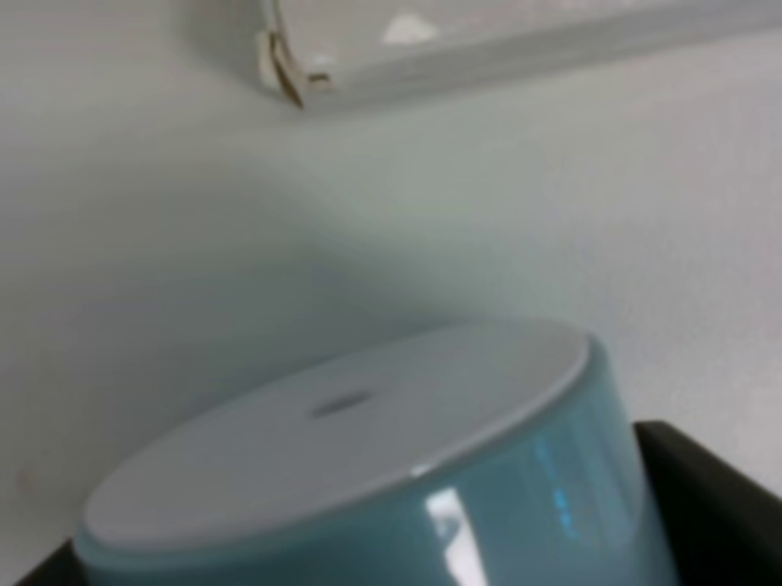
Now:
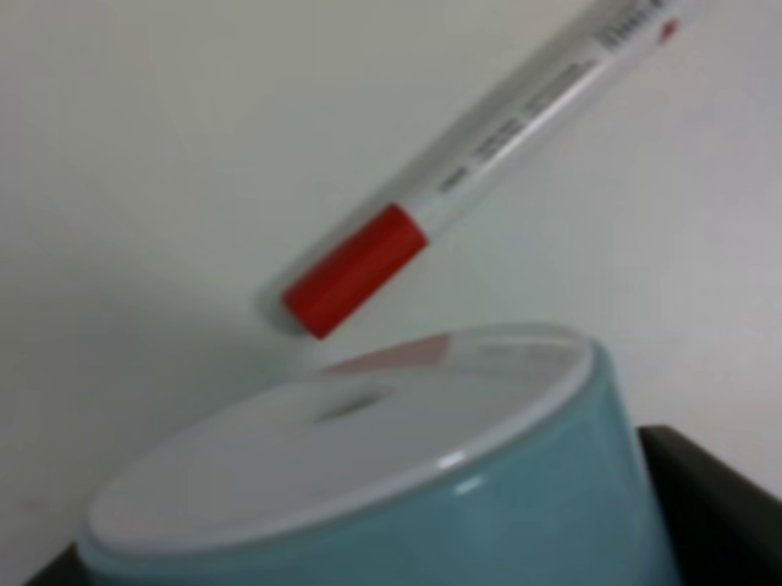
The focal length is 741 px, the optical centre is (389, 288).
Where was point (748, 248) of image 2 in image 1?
out of view
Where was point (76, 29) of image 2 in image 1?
out of view
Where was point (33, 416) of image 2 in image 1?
out of view
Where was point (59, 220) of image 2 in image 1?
out of view
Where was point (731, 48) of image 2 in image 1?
out of view
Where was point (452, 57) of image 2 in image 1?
out of view
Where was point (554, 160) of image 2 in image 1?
out of view
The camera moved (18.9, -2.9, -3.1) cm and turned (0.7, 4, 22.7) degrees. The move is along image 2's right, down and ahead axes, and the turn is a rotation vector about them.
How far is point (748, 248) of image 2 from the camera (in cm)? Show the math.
Same point in image 1: out of view, so can't triangulate
Estimated depth ≈ 21.3 cm
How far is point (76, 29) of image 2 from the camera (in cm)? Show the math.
Same point in image 1: out of view, so can't triangulate
Estimated depth ≈ 18.5 cm
